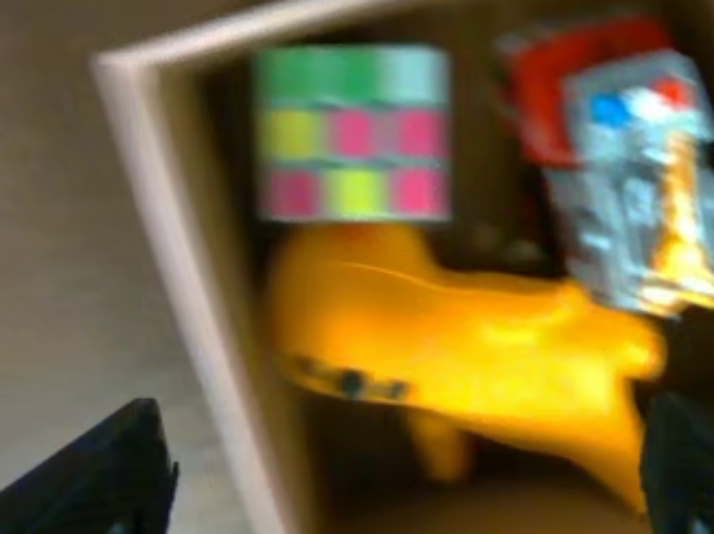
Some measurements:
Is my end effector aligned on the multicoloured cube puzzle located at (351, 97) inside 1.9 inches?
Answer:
Yes
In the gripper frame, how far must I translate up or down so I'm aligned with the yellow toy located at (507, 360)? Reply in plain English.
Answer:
In the gripper's frame, the vertical correction needed to align with the yellow toy located at (507, 360) is 3.3 inches down.
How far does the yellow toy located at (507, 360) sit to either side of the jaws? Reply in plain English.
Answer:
For the yellow toy located at (507, 360): 1.2 inches to the right.
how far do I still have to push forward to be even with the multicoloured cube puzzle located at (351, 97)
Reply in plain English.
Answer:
That'd be 5.7 inches.
